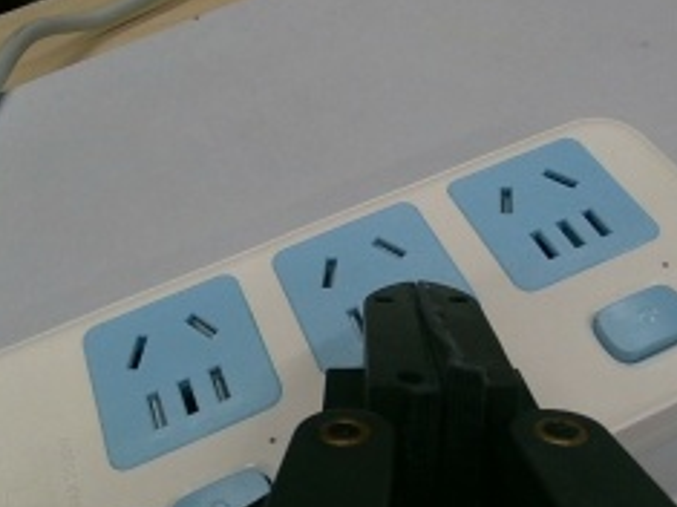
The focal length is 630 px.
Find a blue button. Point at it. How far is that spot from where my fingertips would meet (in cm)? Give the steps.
Where the fingertips would meet: pixel (428, 342), depth ~ 11.2 cm
Blue button: pixel (649, 321), depth ~ 11.6 cm
Forward = object depth - fingertip depth = 11.6 - 11.2 = 0.4 cm
Right of the fingertips ~ 4.1 cm
Down from the fingertips ~ -0.4 cm
Total distance = sqrt(forward**2 + right**2 + down**2) = sqrt(0.4**2 + 4.1**2 + (-0.4)**2) = 4.1 cm
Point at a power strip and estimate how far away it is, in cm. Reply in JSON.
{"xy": [139, 407], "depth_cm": 11.8}
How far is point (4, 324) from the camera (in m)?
0.171
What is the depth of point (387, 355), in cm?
8.6
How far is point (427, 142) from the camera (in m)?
0.190
